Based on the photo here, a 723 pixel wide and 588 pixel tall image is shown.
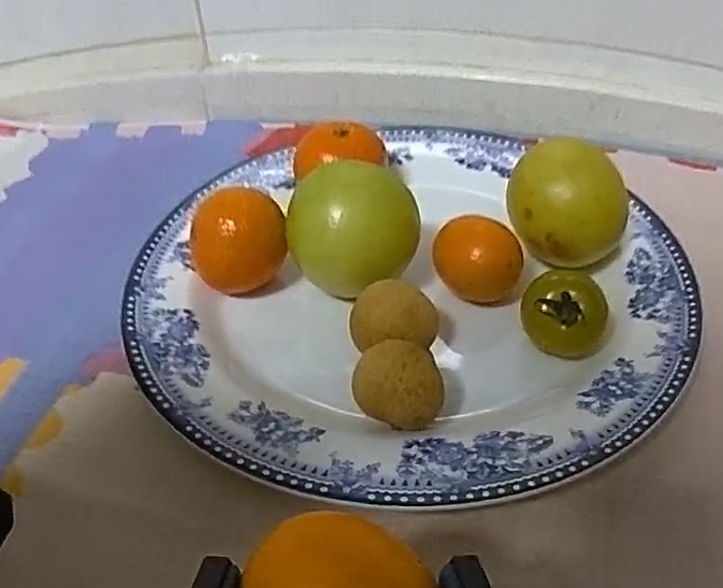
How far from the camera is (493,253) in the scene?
0.228m

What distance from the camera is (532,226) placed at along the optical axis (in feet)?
0.787

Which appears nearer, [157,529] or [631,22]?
[157,529]

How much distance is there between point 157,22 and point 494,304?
10.34 inches

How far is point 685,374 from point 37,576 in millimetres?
212

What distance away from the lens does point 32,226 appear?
0.323 metres

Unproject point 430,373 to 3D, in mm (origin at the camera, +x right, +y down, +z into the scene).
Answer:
(20, 23, 190)

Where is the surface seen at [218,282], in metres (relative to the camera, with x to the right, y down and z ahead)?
(-0.053, -0.005, 0.244)

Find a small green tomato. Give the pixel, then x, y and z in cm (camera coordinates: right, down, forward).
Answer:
(562, 314), at (6.4, 0.5, 20.4)

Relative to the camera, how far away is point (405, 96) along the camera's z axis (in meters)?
0.336

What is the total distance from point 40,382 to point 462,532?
166mm

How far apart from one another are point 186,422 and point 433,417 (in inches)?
2.92

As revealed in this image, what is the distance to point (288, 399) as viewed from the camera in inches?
8.15

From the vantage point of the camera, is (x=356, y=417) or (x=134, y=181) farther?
(x=134, y=181)

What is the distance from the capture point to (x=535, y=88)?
0.314 meters

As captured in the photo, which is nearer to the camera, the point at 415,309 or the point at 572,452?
the point at 572,452

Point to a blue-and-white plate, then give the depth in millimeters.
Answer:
(541, 475), 170 millimeters

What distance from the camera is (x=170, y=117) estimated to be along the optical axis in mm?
378

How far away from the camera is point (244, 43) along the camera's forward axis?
0.354m
